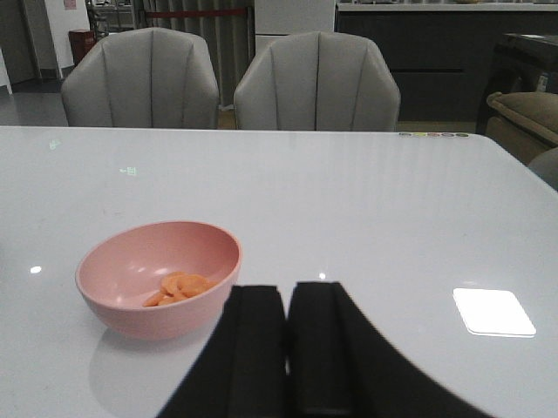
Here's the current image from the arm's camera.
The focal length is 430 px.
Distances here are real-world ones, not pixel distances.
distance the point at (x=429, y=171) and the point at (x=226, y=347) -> Straight line: 676 mm.
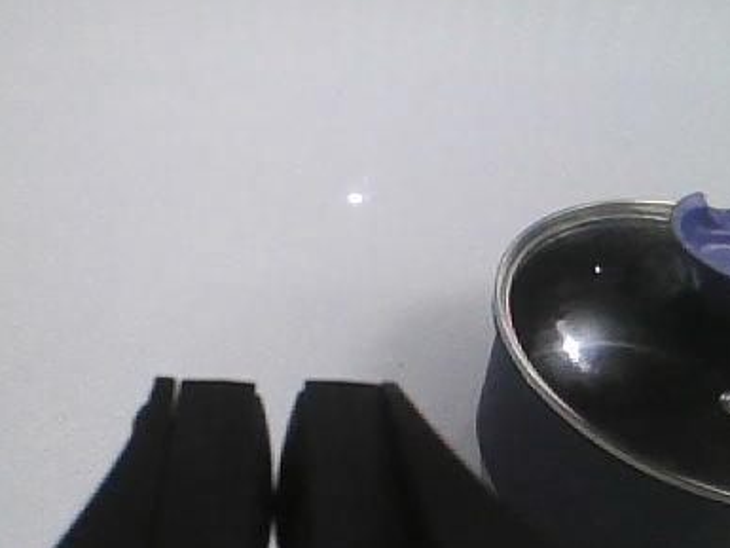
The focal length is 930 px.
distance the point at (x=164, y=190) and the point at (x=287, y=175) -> Straight line: 80 mm.
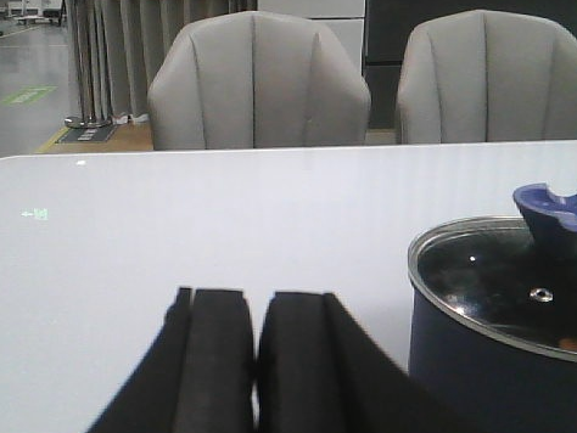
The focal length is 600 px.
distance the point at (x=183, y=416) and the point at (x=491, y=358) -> Straight line: 264 mm.
